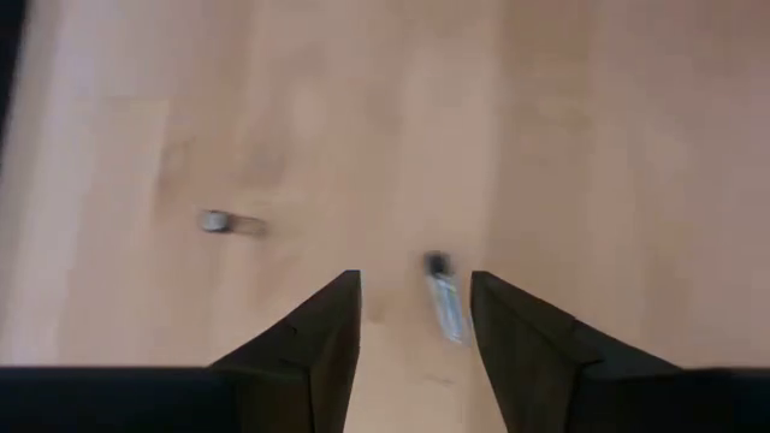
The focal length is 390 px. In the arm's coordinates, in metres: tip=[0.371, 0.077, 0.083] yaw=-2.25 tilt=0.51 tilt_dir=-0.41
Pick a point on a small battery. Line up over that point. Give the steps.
Small battery: at (444, 298)
Going straight down, the gripper lands at: (434, 283)
Error right in the image ≈ 0.004 m
Error up in the image ≈ -0.007 m
Image right, in the arm's axes = (cos(yaw), sin(yaw)) = (cos(-2.25), sin(-2.25)) = (-0.628, -0.778)
Image up, in the arm's axes = (-sin(yaw), cos(yaw)) = (0.778, -0.628)
Move = error right * image right + error up * image up = 0.004 * (-0.628, -0.778) + (-0.007) * (0.778, -0.628) = (-0.008, 0.001) m
Target = tip + move = (0.371, 0.077) + (-0.008, 0.001) = (0.363, 0.078) m
Length of the move = sqrt((-0.008)^2 + 0.001^2) = 0.008 m
Lined up to begin with (within 0.02 m)? 0.008 < 0.02, so yes
